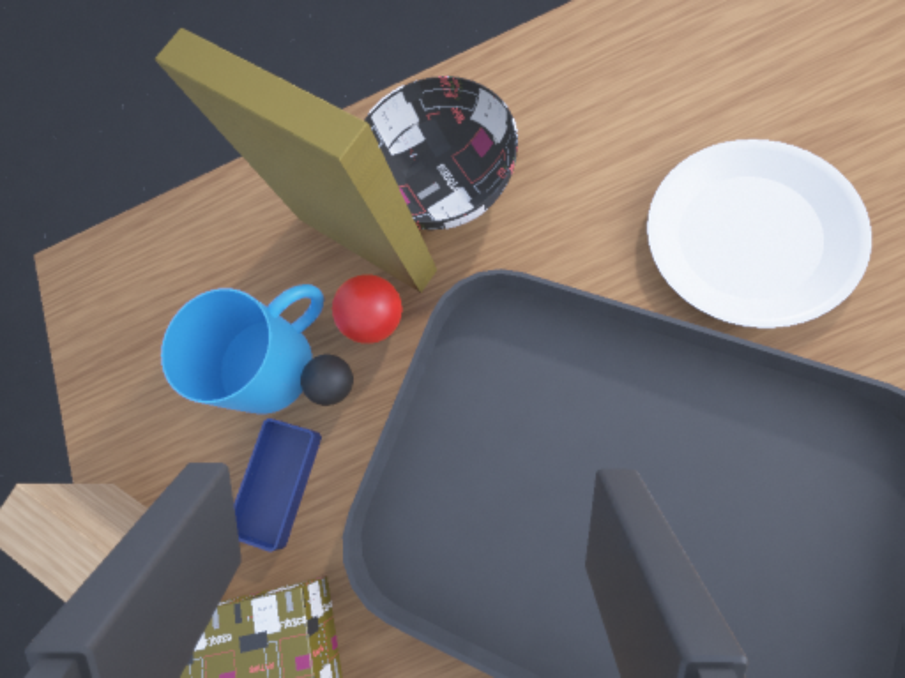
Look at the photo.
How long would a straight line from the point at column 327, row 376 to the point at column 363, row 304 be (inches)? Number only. 2.3
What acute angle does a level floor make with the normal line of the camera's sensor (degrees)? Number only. 72
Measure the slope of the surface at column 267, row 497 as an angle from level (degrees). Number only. 0
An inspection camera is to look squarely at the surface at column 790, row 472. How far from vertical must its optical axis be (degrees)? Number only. 0
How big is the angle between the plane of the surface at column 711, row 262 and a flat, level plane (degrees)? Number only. 0
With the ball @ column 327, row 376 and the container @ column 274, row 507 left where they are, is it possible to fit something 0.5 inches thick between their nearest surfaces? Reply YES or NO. YES
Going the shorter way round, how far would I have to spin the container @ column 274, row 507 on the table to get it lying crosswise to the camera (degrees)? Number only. 74
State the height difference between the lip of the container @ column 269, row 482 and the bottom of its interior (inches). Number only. 0.5
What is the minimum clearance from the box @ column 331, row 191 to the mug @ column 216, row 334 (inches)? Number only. 1.8
